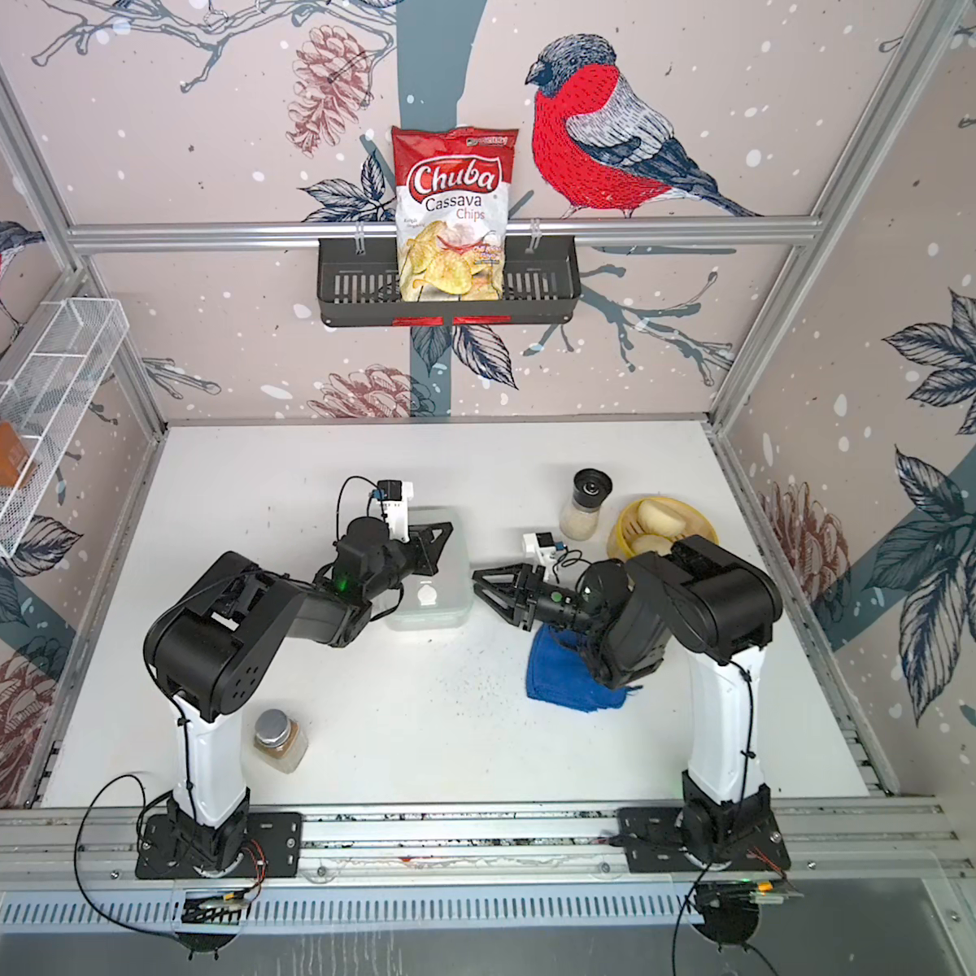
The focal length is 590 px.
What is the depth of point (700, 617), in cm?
55.6
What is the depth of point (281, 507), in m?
1.096
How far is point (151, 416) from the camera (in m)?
1.231
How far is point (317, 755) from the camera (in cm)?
82.2
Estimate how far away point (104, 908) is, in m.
0.711
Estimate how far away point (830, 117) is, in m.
0.844
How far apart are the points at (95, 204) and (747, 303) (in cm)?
113.9
